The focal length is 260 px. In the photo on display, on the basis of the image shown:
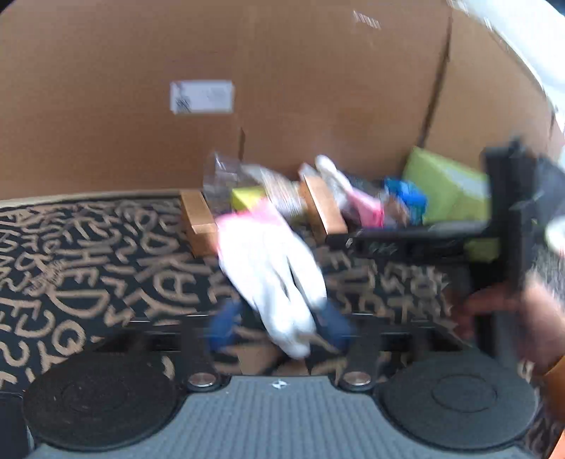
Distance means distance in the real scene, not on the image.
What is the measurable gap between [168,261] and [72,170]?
0.767 feet

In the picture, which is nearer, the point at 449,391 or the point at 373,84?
the point at 449,391

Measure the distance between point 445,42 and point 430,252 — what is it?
0.451m

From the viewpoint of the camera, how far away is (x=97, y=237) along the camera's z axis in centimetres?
23.4

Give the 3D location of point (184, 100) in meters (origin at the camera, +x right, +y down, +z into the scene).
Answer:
(-0.122, -0.178, 0.290)

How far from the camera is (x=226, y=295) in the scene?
0.209 metres

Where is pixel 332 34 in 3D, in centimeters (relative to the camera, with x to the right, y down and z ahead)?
(7.3, -28.5, 28.1)

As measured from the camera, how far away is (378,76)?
33.5 cm

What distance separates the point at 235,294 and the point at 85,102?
1.033 ft

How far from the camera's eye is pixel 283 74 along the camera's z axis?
0.305 meters

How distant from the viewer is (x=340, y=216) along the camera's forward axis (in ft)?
0.967

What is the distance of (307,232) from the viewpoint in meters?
0.311

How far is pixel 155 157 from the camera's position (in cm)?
32.0

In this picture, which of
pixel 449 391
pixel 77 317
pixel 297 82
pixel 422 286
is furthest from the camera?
pixel 297 82

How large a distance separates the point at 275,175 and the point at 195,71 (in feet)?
0.580

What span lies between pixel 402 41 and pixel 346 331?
1.472 ft

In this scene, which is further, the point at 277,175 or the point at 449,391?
the point at 277,175

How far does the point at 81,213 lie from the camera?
0.262 metres

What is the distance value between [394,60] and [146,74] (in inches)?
14.47

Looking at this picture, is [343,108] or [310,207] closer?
[310,207]

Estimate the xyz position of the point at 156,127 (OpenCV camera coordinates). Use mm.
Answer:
(-161, -147, 298)

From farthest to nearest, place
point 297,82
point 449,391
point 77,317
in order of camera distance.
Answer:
point 297,82 → point 77,317 → point 449,391

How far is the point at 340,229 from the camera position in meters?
0.285
